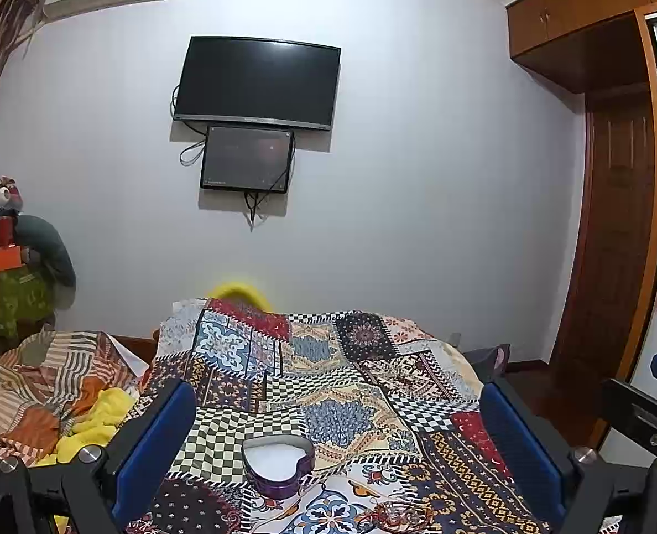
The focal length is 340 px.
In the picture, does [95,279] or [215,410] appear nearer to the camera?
[215,410]

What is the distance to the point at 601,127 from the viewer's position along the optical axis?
1565mm

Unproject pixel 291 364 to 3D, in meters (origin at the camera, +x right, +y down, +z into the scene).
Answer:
(-0.091, 0.235, 0.794)

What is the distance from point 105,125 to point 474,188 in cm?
196.8

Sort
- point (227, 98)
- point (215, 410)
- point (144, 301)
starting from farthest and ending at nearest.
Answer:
point (144, 301) → point (227, 98) → point (215, 410)

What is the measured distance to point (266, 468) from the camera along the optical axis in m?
0.38

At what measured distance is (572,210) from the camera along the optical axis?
1875 millimetres

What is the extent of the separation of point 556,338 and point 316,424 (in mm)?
2185

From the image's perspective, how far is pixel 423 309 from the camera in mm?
1807

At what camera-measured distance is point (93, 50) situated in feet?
3.94

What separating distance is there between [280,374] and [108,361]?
0.62 m

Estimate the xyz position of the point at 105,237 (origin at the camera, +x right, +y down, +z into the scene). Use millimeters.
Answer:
(-1103, -162, 1417)

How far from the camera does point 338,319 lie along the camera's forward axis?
1060 millimetres

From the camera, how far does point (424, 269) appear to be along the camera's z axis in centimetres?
175.8

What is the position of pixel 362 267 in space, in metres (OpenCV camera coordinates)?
(0.170, 0.002, 1.694)

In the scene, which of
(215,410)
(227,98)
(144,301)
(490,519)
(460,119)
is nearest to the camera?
(490,519)

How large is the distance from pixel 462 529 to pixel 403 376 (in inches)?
20.77

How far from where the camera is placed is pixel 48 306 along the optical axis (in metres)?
1.31

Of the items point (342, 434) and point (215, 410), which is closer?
point (342, 434)

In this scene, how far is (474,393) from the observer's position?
71.0 centimetres

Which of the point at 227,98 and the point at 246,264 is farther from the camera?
the point at 246,264

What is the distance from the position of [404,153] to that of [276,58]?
2.581 feet

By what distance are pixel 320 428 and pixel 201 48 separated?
161.7 centimetres
